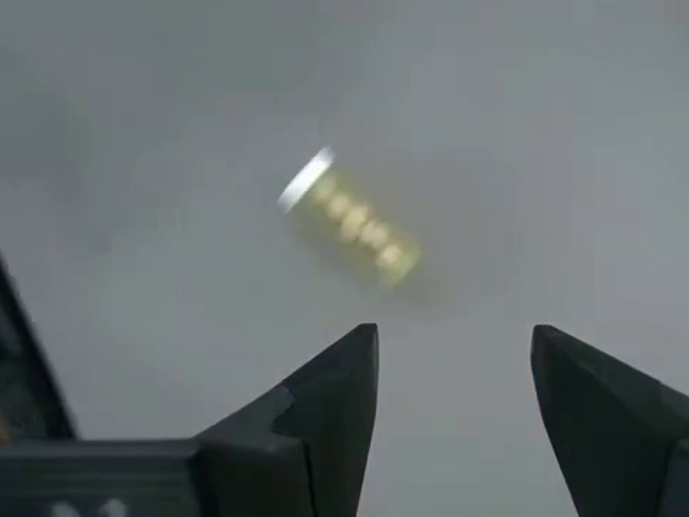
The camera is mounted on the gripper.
- What depth does the camera see the small yellowish white-capped bottle at pixel (350, 220) at? Report lengths in millimeters. Digits only.
= 236
- Which way, and how far, should the hand shift sideways to be centered on the small yellowish white-capped bottle at pixel (350, 220)? Report lengths in millimeters.
= left: 43
